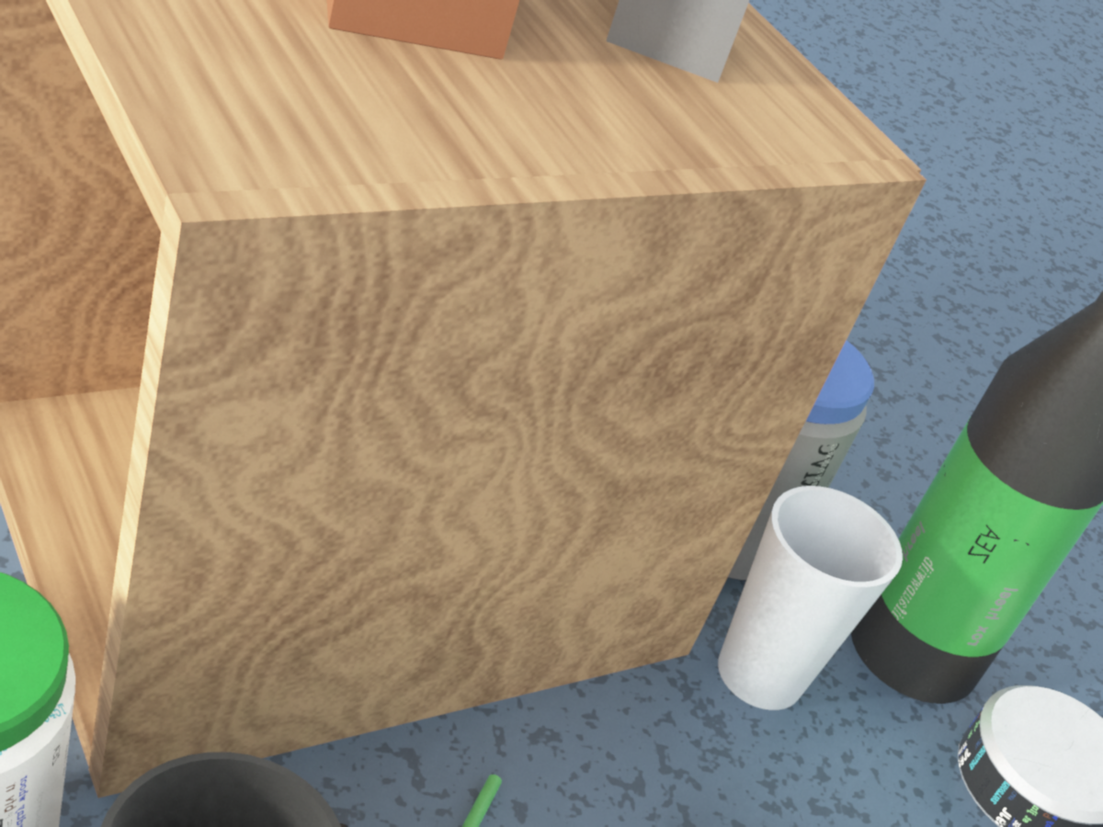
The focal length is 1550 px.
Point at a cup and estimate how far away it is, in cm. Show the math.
Location: (802, 599)
Opposite edges: (773, 710), (851, 496)
Span in the image = sqrt((851 - 773)^2 + (710 - 496)^2) = 228 px
Real span: about 11.8 cm
Depth = focal length * real span / span in the image = 1550 * 11.8 / 228 = 80.2 cm
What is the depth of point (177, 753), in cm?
66.1
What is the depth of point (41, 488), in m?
0.758
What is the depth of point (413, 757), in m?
0.717
